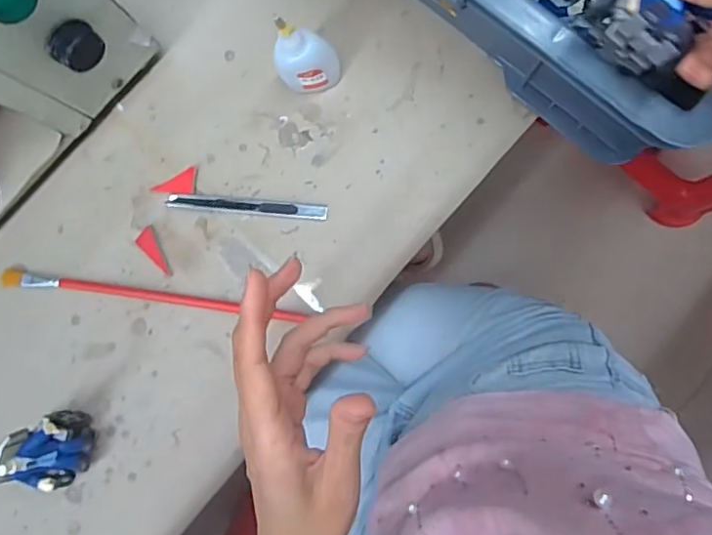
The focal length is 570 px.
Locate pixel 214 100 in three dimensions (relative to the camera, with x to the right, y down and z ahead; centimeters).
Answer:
(-11.5, -13.7, 44.0)

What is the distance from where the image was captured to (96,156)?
1.480 feet

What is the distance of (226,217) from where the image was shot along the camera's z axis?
1.455 ft

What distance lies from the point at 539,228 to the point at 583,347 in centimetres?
70.3

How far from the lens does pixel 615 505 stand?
26.0 centimetres

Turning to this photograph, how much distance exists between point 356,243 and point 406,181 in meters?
0.061

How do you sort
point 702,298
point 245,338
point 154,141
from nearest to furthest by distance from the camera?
point 245,338 → point 154,141 → point 702,298

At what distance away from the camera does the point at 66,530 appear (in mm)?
471

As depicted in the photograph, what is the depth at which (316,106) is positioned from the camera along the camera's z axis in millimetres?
433

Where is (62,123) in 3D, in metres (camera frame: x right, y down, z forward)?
(-0.224, -0.111, 0.417)

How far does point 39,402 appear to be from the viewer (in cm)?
46.9

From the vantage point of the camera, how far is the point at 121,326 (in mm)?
460

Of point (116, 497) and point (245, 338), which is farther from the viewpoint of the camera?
point (116, 497)

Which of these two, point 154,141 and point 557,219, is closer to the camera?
point 154,141

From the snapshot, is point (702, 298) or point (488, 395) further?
point (702, 298)

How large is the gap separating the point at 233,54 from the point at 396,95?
13.7 centimetres

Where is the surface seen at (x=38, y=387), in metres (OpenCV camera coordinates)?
(-0.254, 0.091, 0.468)

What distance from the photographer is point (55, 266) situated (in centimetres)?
46.4

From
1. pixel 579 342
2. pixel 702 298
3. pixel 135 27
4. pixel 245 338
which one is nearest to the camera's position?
pixel 245 338

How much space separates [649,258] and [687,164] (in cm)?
19.5

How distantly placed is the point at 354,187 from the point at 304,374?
0.157 meters

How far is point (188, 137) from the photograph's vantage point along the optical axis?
0.444m

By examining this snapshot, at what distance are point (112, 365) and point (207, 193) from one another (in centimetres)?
15.6
